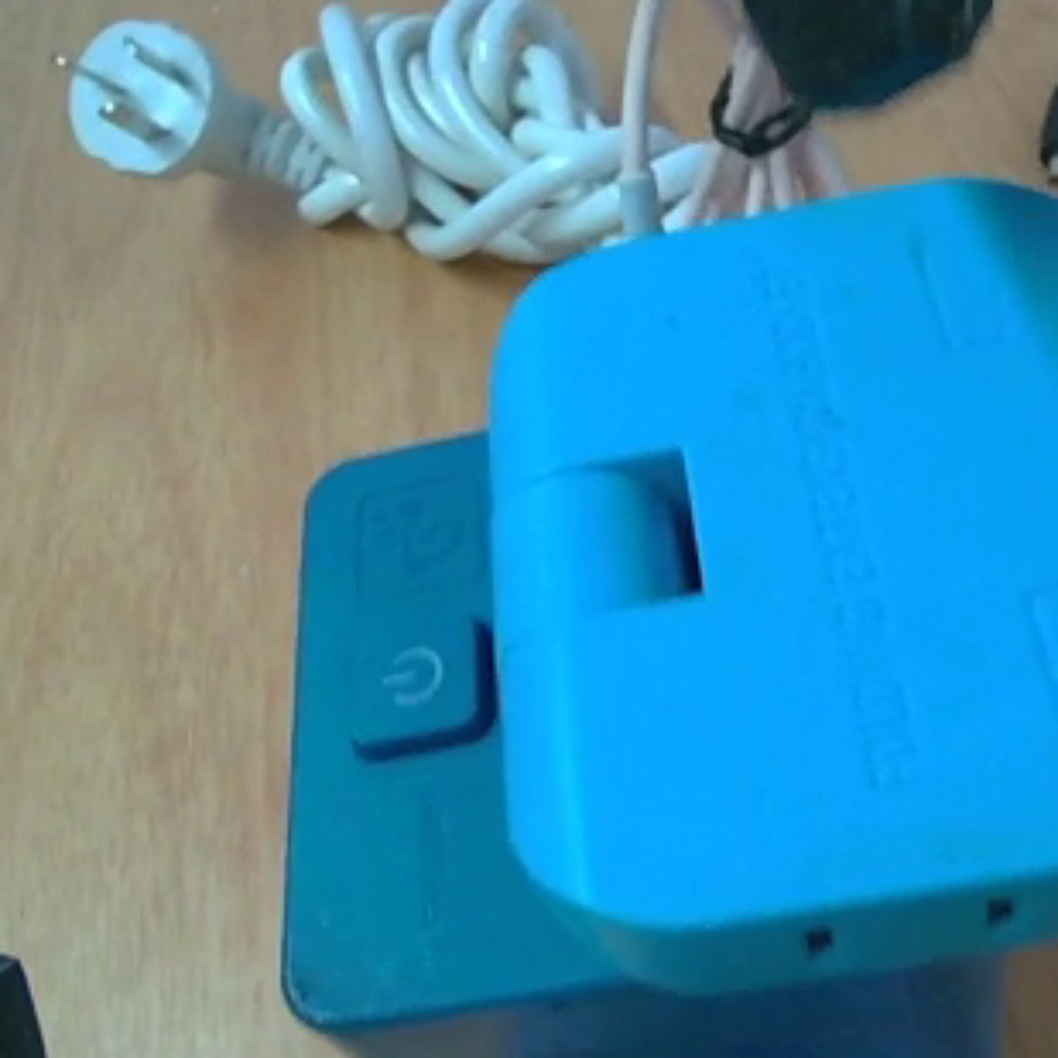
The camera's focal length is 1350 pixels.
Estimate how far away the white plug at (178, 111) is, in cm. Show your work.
True span ≈ 3.3 cm
Endpoints: (175, 174), (182, 31)
Apparent span = √((182 − 175)² + (174 − 31)²) = 143 px
Depth = focal length × true span ÷ apparent span = 1350 × 3.3 ÷ 143 = 31.2 cm
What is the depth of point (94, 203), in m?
0.338
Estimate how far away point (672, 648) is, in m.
0.099
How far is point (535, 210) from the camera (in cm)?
26.0
